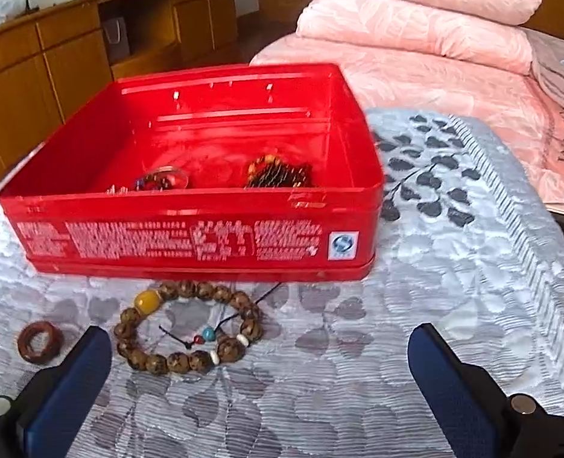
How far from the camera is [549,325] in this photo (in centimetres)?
18.0

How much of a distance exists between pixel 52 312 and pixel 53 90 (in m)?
1.618

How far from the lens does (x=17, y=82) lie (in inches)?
46.50

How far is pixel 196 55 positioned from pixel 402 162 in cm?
237.0

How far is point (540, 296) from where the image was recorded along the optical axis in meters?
0.197

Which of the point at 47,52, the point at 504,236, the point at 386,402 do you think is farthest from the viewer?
the point at 47,52

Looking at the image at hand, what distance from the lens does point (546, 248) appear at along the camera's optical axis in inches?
8.98

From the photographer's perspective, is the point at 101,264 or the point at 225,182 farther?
the point at 225,182

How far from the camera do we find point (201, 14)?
220.9cm

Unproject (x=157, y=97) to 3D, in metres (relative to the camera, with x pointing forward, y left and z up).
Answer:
(0.370, 0.134, 0.143)

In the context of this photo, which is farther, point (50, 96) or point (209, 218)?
point (50, 96)

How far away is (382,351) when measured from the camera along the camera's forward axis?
0.182 meters

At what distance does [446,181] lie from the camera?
0.976 feet

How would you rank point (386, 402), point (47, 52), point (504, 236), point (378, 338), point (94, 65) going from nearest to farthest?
point (386, 402) < point (378, 338) < point (504, 236) < point (47, 52) < point (94, 65)

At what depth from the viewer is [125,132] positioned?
1.246 ft

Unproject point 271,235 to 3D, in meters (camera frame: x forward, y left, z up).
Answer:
(0.198, 0.005, -0.003)

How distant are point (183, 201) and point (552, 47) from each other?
1724 millimetres

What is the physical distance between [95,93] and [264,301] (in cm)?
181.5

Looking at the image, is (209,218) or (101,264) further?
(101,264)

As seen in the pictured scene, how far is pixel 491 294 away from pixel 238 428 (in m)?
0.166

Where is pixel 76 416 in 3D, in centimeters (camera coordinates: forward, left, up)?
(7.5, 5.1, -4.8)

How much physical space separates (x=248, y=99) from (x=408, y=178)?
18.5 centimetres

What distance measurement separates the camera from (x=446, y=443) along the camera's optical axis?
0.139 meters
